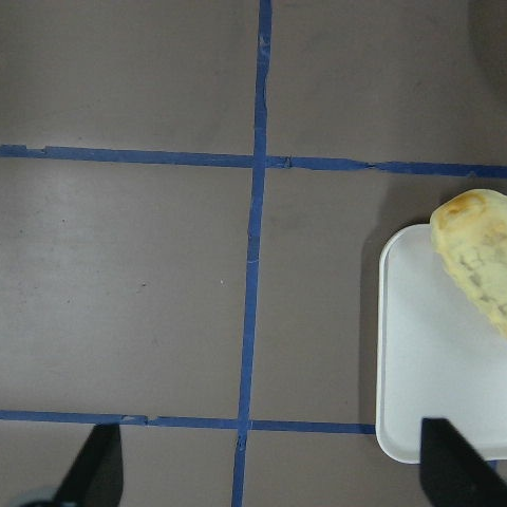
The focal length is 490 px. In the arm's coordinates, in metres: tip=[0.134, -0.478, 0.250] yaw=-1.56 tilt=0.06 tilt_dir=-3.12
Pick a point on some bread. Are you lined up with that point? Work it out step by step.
Bread: at (495, 259)
Where the gripper would land: (245, 269)
Gap right in the picture ≈ 0.185 m
Gap up in the picture ≈ 0.014 m
Picture right, in the arm's axes = (cos(yaw), sin(yaw)) = (cos(-1.56), sin(-1.56)) = (0.011, -1.000)
Picture up, in the arm's axes = (-sin(yaw), cos(yaw)) = (1.000, 0.011)
Move = gap right * picture right + gap up * picture up = 0.185 * (0.011, -1.000) + 0.014 * (1.000, 0.011) = (0.016, -0.185) m
Goal = tip + move = (0.134, -0.478) + (0.016, -0.185) = (0.150, -0.663) m
Distance to move = sqrt(0.016^2 + (-0.185)^2) = 0.186 m
Lined up (within 0.02 m)? 0.186 >= 0.02, so no
